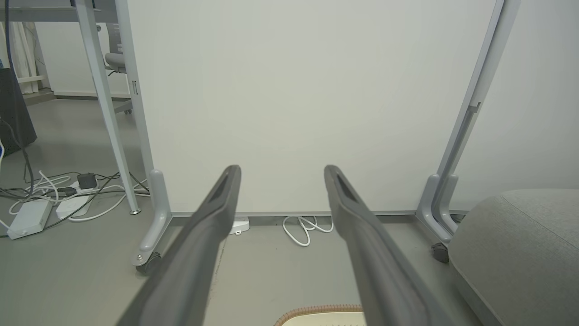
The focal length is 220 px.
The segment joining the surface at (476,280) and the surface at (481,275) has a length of 2.1 cm.
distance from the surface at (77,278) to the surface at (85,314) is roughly 13.6 cm
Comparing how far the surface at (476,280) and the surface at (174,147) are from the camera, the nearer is the surface at (476,280).
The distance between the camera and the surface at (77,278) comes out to 59.3 cm.
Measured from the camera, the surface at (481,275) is 49.1 cm away.
